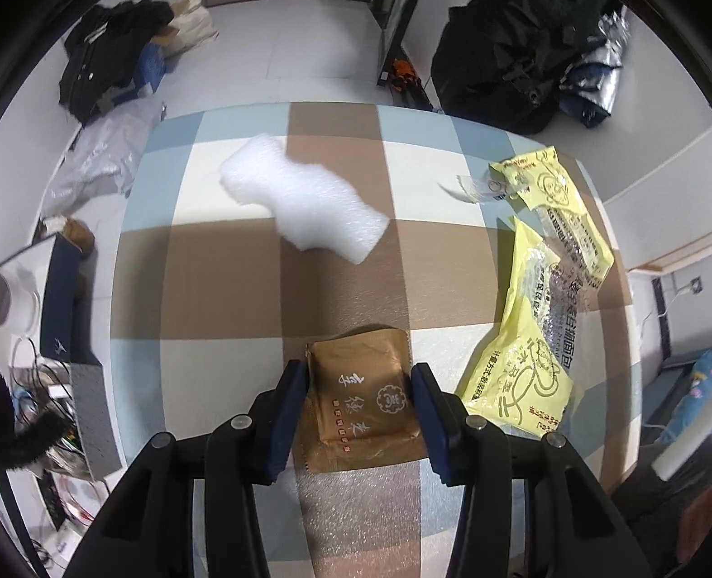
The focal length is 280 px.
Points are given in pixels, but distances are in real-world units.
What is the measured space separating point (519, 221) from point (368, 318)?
0.119 m

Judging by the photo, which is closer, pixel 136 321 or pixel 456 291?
pixel 136 321

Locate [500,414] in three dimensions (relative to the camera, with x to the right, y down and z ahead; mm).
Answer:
(77, 66, 123)

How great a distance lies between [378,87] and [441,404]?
1.049 metres

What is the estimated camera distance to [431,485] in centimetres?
11.7

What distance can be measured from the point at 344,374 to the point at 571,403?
0.174m

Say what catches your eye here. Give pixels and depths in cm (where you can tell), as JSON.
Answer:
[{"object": "checked bench", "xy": [221, 273], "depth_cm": 12.5}, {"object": "brown packet", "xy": [362, 391], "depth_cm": 11.4}, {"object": "clear torn scrap", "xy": [470, 187]}]

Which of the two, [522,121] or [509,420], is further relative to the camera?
[522,121]

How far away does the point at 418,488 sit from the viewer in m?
0.116

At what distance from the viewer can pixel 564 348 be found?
0.507 feet

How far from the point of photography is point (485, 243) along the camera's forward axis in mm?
162

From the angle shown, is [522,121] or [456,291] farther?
[522,121]

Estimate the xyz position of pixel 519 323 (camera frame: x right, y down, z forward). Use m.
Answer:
(0.092, 0.019, 0.137)

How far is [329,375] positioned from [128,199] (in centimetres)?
16.1

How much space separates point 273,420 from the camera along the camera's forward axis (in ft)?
0.249

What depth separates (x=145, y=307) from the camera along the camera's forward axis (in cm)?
11.2

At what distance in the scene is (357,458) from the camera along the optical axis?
0.108 meters

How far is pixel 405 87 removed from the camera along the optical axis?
758 mm
